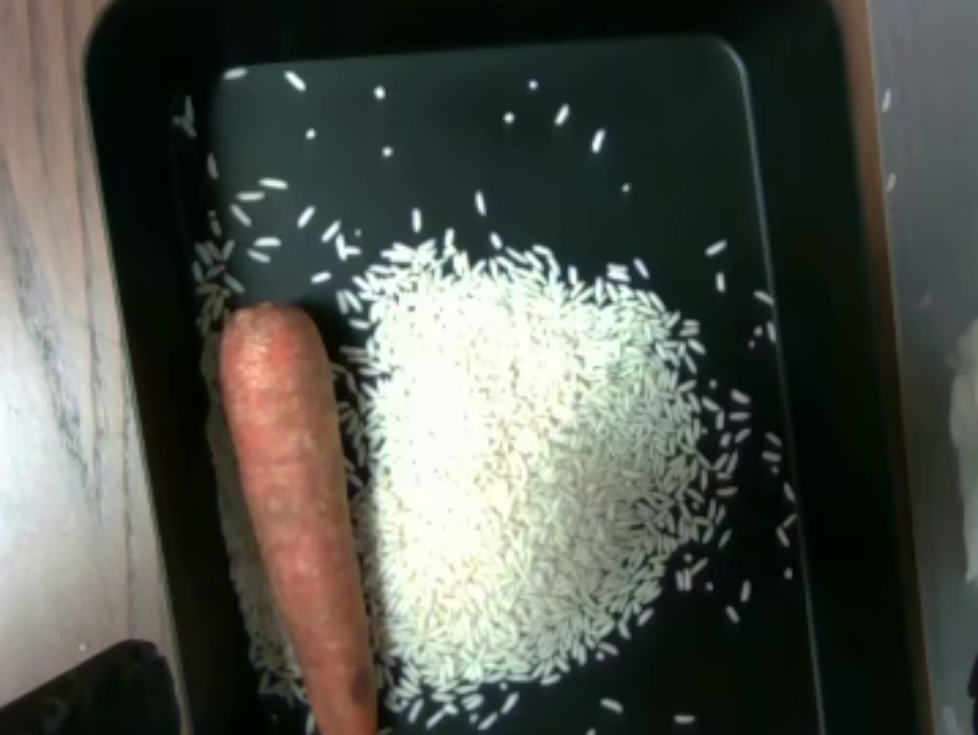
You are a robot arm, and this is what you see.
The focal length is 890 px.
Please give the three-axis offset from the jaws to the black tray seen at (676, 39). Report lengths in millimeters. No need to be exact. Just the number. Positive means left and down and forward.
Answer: (-32, -45, 212)
